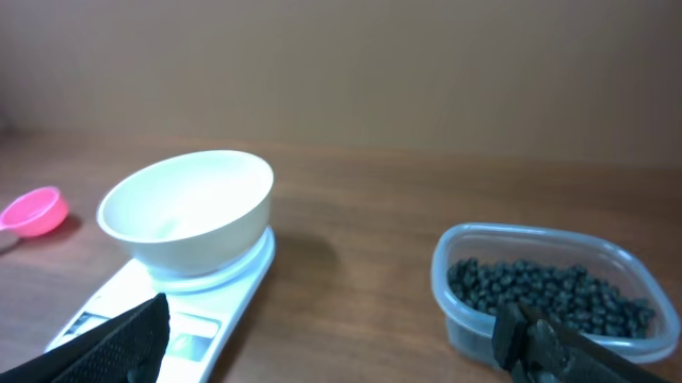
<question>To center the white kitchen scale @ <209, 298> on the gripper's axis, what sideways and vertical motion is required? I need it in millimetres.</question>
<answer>Left: 123 mm, down: 159 mm.</answer>
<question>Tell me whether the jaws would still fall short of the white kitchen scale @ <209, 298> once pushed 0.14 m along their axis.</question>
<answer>Yes.</answer>
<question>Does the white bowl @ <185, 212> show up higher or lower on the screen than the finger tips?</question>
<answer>Higher.</answer>
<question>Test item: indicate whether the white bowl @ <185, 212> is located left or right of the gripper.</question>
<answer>Left.</answer>
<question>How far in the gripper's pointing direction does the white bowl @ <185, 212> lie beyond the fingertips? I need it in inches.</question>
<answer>11.5 in.</answer>
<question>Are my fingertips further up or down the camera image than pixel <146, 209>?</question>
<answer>Down.</answer>
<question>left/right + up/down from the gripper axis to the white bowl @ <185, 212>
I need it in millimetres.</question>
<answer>Left: 183 mm, down: 123 mm.</answer>
